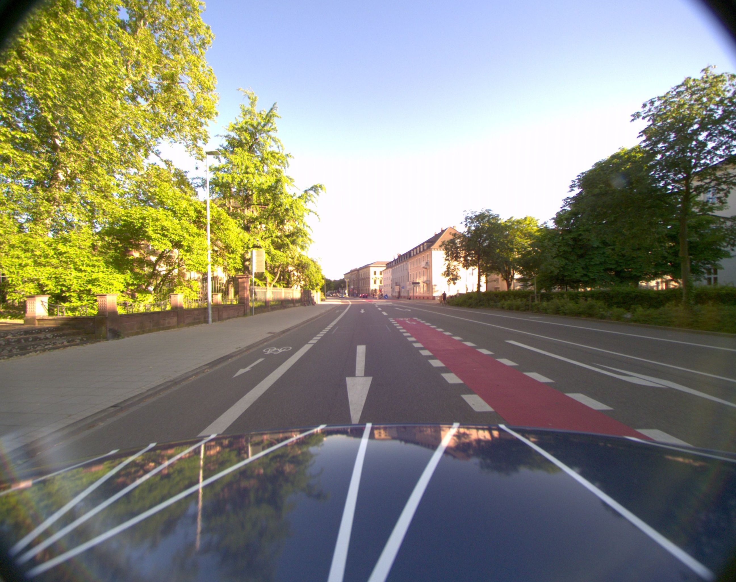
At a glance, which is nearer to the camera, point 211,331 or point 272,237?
point 211,331

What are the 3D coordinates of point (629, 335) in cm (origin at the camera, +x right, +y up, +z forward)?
(962, -154, 958)

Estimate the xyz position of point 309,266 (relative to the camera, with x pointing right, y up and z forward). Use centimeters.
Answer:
(-759, 344, 3293)

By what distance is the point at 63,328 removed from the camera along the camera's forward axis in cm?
811

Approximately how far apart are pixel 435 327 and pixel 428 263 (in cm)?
4926

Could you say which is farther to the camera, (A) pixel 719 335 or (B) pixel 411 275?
(B) pixel 411 275

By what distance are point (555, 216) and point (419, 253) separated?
3767cm

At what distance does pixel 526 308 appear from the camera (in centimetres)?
2041

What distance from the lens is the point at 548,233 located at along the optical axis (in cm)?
2473

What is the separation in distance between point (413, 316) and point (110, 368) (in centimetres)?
1443

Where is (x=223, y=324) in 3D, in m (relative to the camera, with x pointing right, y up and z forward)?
(-7.59, -1.61, 13.42)

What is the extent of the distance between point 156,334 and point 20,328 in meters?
3.75

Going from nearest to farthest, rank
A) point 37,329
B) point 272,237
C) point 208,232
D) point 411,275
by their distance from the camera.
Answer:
point 37,329 → point 208,232 → point 272,237 → point 411,275

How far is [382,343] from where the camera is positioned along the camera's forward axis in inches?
334

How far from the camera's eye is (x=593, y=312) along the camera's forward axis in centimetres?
1450

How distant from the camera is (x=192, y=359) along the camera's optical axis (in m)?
6.60

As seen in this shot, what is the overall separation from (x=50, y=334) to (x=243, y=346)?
17.9 feet

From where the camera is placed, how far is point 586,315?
14.4 meters

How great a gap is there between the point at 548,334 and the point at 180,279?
68.6 ft

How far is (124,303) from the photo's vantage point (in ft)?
36.7

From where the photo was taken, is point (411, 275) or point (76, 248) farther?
point (411, 275)

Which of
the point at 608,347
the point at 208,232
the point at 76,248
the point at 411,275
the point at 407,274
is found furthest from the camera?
the point at 407,274

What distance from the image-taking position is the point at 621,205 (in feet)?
35.9
